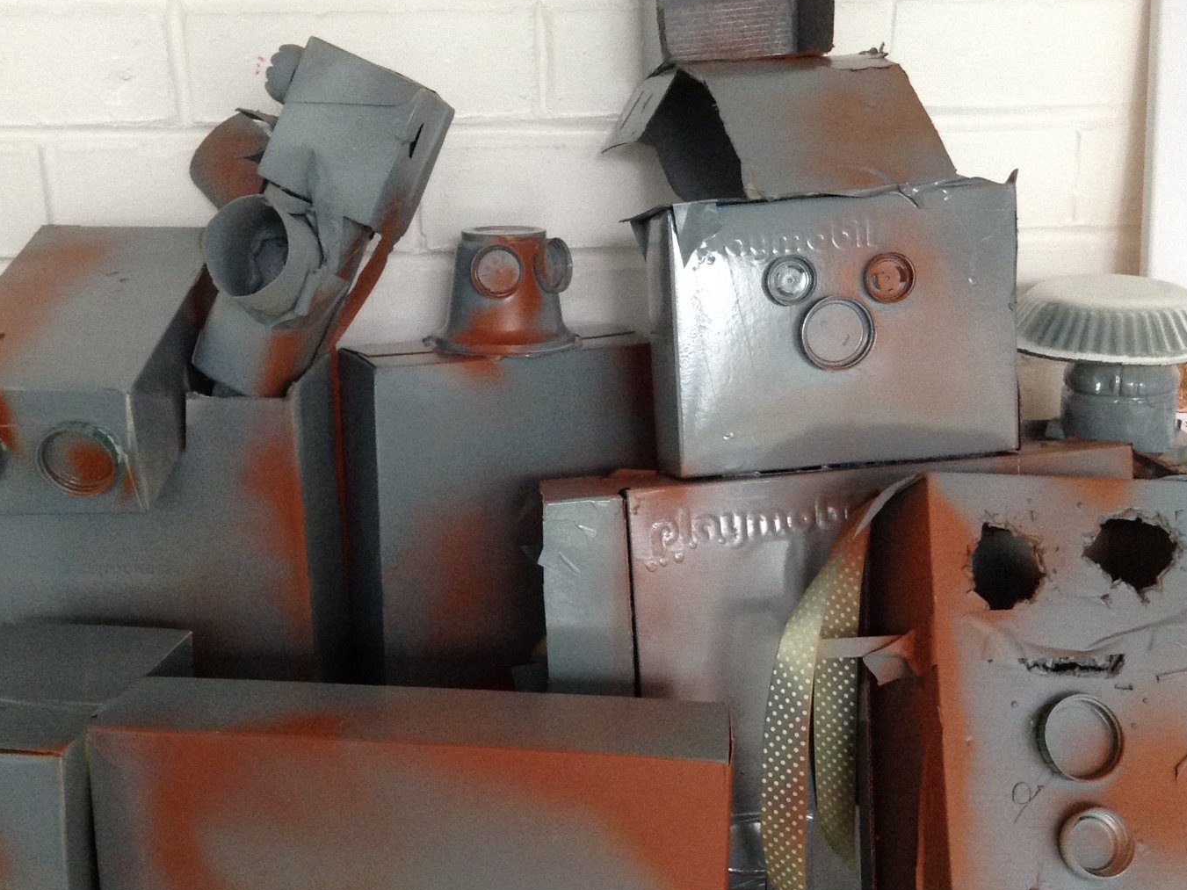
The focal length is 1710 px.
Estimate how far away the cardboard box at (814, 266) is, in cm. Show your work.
Edges: (814, 57), (814, 467)
Actual size ≈ 21.1 cm
Size in pixels = 467 - 57 = 410 px
Depth = focal length * actual size / size in pixels = 1710 * 21.1 / 410 = 88.0 cm
